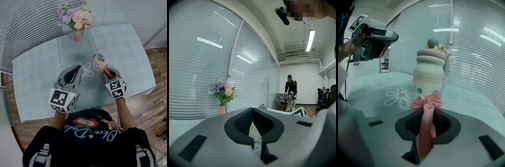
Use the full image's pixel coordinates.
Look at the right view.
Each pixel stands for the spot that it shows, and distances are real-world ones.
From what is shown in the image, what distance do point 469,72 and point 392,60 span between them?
118.3cm

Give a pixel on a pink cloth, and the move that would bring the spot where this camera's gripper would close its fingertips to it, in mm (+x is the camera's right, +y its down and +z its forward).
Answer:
(425, 120), offset (-2, 23, -22)

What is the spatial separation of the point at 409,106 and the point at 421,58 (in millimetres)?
155

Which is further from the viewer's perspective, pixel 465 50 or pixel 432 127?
pixel 465 50

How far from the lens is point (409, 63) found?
638 mm

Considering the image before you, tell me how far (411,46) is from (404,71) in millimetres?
373

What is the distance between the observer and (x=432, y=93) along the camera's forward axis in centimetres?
10.7

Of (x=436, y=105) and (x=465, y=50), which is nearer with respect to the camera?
(x=436, y=105)

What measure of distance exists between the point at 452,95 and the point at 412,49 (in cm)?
67.3

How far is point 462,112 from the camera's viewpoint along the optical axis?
5.09 inches

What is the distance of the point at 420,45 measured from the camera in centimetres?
49.9

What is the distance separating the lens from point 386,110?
5.22 inches

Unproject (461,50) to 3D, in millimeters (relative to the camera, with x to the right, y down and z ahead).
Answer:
(329, -286, 290)

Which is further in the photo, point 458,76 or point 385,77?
point 385,77

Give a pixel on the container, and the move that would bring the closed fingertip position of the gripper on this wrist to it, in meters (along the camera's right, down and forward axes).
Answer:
(428,76), offset (0.006, -0.066, -0.005)

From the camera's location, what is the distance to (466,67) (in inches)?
11.84

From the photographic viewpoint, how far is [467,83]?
32.1 cm

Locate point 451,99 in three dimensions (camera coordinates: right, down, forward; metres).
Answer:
(0.147, 0.081, 0.208)

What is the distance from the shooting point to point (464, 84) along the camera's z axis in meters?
0.35
